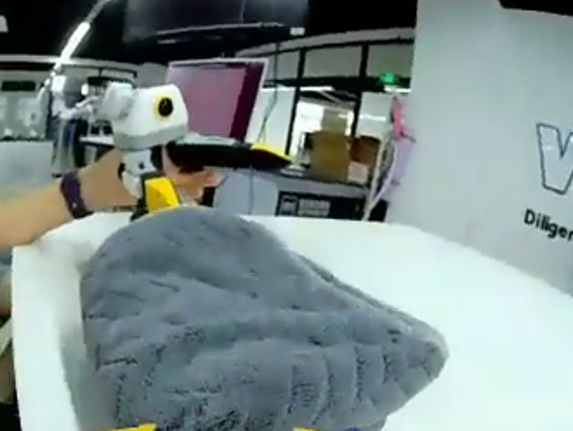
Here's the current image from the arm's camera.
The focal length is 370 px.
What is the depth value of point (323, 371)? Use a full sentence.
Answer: The distance between the camera and point (323, 371) comes out to 0.14 meters.
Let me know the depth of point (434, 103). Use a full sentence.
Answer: The distance from the camera to point (434, 103) is 2.60 meters.
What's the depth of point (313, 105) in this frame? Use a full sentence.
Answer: In camera coordinates, point (313, 105) has a depth of 4.39 meters.
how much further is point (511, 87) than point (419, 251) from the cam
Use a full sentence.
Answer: The difference in camera distance, point (511, 87) minus point (419, 251), is 1.40 meters.
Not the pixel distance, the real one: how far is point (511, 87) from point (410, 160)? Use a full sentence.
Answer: The distance from point (511, 87) to point (410, 160) is 1.03 meters.
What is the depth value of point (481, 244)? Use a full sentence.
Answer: The depth at point (481, 244) is 2.46 meters.
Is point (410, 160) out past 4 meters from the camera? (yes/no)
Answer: No.
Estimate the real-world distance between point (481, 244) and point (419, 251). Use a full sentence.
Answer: The real-world distance between point (481, 244) and point (419, 251) is approximately 1.98 meters.
